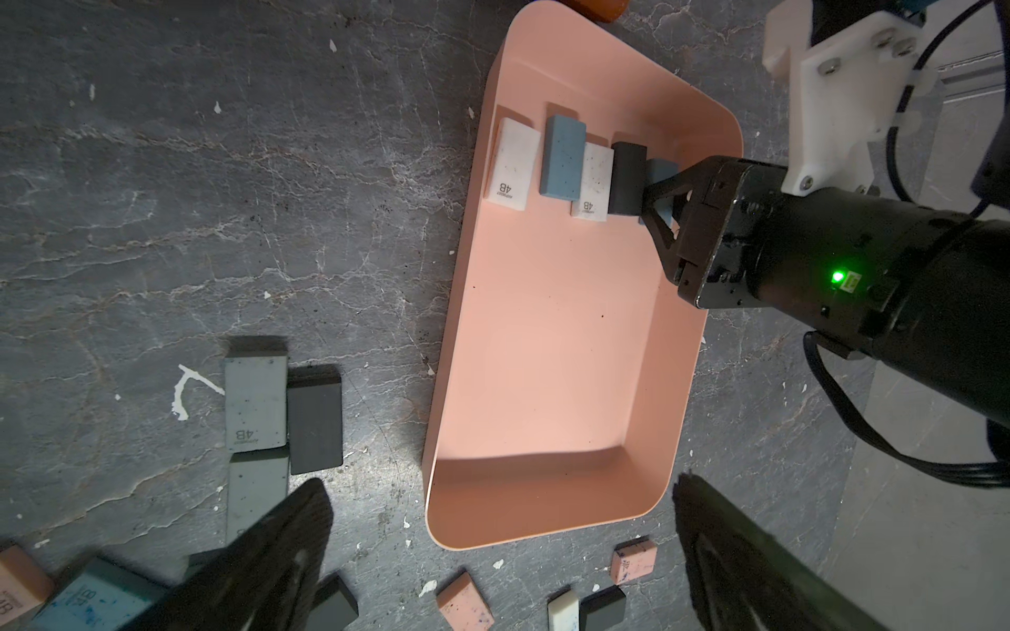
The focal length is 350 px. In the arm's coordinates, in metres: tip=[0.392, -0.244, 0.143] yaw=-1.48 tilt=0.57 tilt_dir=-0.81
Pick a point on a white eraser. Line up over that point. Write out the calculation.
White eraser: pixel (506, 191)
Going straight down, the gripper lands at: (407, 368)
Offset right in the image ≈ 0.057 m
Offset up in the image ≈ 0.094 m
Image right, in the arm's axes = (cos(yaw), sin(yaw)) = (cos(-1.48), sin(-1.48)) = (0.091, -0.996)
Image up, in the arm's axes = (-sin(yaw), cos(yaw)) = (0.996, 0.091)
Move = offset right * image right + offset up * image up = 0.057 * (0.091, -0.996) + 0.094 * (0.996, 0.091) = (0.099, -0.048) m
Target = tip + move = (0.392, -0.244) + (0.099, -0.048) = (0.491, -0.292) m
Length of the move = sqrt(0.099^2 + (-0.048)^2) = 0.110 m
Lined up before the move (within 0.02 m)? 0.110 >= 0.02, so no
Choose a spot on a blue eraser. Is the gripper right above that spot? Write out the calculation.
Blue eraser: pixel (566, 132)
Going straight down, the gripper lands at: (407, 368)
Offset right in the image ≈ 0.095 m
Offset up in the image ≈ 0.129 m
Image right, in the arm's axes = (cos(yaw), sin(yaw)) = (cos(-1.48), sin(-1.48)) = (0.091, -0.996)
Image up, in the arm's axes = (-sin(yaw), cos(yaw)) = (0.996, 0.091)
Move = offset right * image right + offset up * image up = 0.095 * (0.091, -0.996) + 0.129 * (0.996, 0.091) = (0.137, -0.083) m
Target = tip + move = (0.392, -0.244) + (0.137, -0.083) = (0.529, -0.327) m
Length of the move = sqrt(0.137^2 + (-0.083)^2) = 0.160 m
Lined up (within 0.02 m)? 0.160 >= 0.02, so no
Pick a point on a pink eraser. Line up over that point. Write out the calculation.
Pink eraser: pixel (633, 561)
Going straight down, the gripper lands at: (407, 368)
Offset right in the image ≈ 0.186 m
Offset up in the image ≈ -0.189 m
Image right, in the arm's axes = (cos(yaw), sin(yaw)) = (cos(-1.48), sin(-1.48)) = (0.091, -0.996)
Image up, in the arm's axes = (-sin(yaw), cos(yaw)) = (0.996, 0.091)
Move = offset right * image right + offset up * image up = 0.186 * (0.091, -0.996) + (-0.189) * (0.996, 0.091) = (-0.171, -0.202) m
Target = tip + move = (0.392, -0.244) + (-0.171, -0.202) = (0.221, -0.446) m
Length of the move = sqrt((-0.171)^2 + (-0.202)^2) = 0.265 m
Lined up before the move (within 0.02 m)? 0.265 >= 0.02, so no
